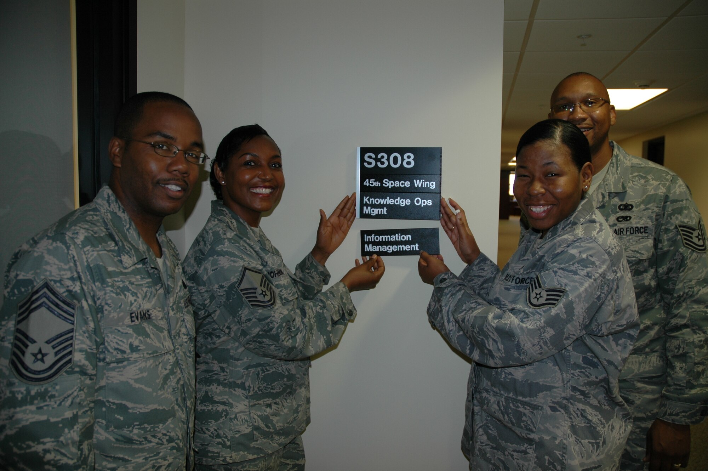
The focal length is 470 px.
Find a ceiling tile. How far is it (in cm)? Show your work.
Position in the image: (594, 27)
Endpoints: (529, 39), (660, 23)
Apparent size = sqrt((660 - 529)^2 + (39 - 23)^2) = 132 px
Actual size: about 62.1 cm
Depth = focal length * actual size / apparent size = 470 * 62.1 / 132 = 221.1 cm
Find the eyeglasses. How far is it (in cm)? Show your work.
Position in the image: (173, 151)
Endpoints: (118, 137), (206, 159)
Apparent size = sqrt((206 - 118)^2 + (159 - 137)^2) = 91 px
Actual size: about 14.9 cm
Depth = focal length * actual size / apparent size = 470 * 14.9 / 91 = 77.0 cm
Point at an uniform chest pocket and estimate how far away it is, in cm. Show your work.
Position in the image: (139, 374)
Endpoints: (138, 438), (139, 311)
Apparent size = sqrt((139 - 138)^2 + (438 - 311)^2) = 127 px
Actual size: about 18.8 cm
Depth = focal length * actual size / apparent size = 470 * 18.8 / 127 = 69.6 cm
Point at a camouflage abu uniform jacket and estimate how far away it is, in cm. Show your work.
Position in the image: (254, 338)
Endpoints: (252, 457), (256, 227)
Apparent size = sqrt((256 - 252)^2 + (457 - 227)^2) = 230 px
Actual size: about 43.8 cm
Depth = focal length * actual size / apparent size = 470 * 43.8 / 230 = 89.5 cm
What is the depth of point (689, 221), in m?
0.981
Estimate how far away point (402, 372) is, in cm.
117.8
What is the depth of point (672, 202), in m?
1.001
